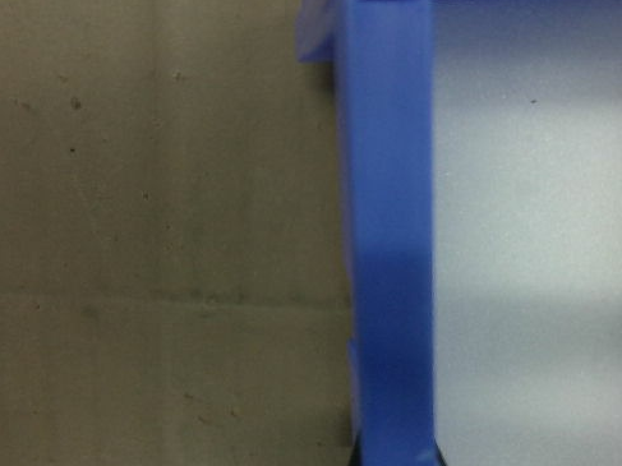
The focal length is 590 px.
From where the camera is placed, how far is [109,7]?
221 mm

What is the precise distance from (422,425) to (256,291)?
143mm

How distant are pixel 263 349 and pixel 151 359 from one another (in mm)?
47

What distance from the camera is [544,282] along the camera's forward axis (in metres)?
0.233

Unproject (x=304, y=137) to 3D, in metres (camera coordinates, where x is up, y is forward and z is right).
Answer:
(0.037, 0.231, -0.002)

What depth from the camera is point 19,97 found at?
0.229 metres

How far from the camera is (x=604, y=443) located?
0.249 meters

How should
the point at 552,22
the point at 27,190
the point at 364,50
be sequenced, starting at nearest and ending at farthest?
the point at 364,50
the point at 552,22
the point at 27,190

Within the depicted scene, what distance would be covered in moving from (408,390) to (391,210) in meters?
0.035

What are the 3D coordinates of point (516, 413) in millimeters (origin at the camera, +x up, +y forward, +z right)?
(-78, 247, 88)

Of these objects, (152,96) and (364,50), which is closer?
(364,50)

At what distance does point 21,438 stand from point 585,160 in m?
0.260

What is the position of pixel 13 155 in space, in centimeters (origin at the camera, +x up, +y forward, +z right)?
(3.0, 23.4, -11.3)

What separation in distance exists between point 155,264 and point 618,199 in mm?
182

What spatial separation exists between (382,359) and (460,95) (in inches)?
5.59

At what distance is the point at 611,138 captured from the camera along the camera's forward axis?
211 millimetres

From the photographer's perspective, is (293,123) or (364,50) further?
(293,123)

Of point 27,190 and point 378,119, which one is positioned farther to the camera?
point 27,190

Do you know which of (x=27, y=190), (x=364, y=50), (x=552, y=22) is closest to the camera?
(x=364, y=50)

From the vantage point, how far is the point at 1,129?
232 mm

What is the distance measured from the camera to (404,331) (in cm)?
10.5

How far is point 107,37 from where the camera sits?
22.3 centimetres

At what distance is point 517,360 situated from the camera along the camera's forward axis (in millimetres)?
242
